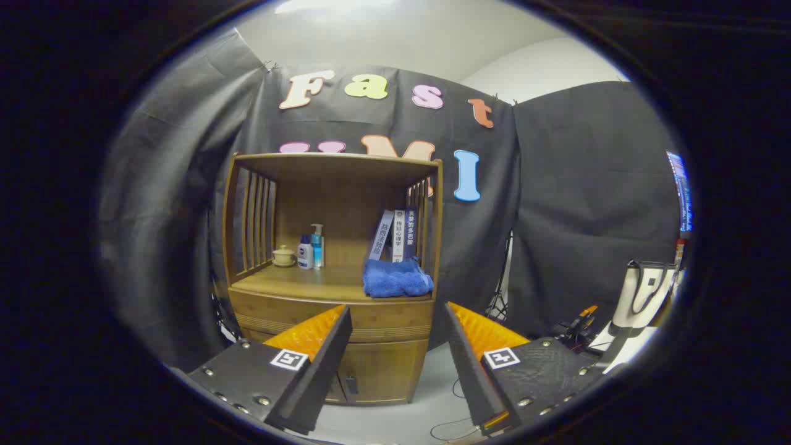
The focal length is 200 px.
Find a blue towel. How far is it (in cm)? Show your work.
Position in the image: (391, 279)
Edges: (363, 278), (429, 276)
Apparent span = √((429 - 363)² + (278 - 276)²) = 66 px
Real span ≈ 16.4 cm
Depth = focal length × real span / apparent span = 200 × 16.4 / 66 = 49.7 cm
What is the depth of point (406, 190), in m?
0.82
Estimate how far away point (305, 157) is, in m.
0.43
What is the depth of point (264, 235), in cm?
60.1
